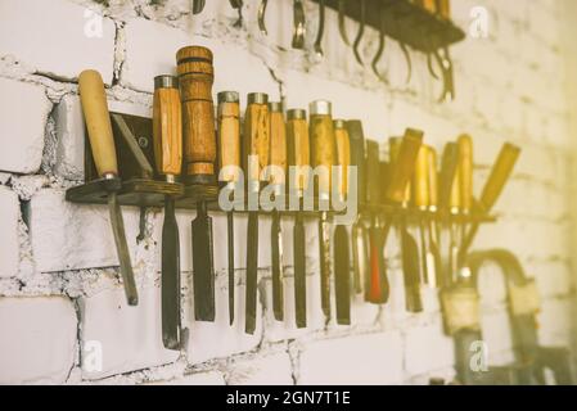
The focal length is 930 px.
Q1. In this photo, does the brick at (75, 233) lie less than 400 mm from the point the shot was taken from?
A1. Nope.

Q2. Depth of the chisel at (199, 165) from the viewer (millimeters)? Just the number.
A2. 1051

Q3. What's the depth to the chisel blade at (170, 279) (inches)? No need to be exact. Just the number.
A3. 41

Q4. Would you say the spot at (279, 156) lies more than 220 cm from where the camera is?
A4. Nope.

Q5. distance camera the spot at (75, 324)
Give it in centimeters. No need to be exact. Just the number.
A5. 104

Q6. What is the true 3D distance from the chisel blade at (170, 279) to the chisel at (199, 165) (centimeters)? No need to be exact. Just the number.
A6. 13

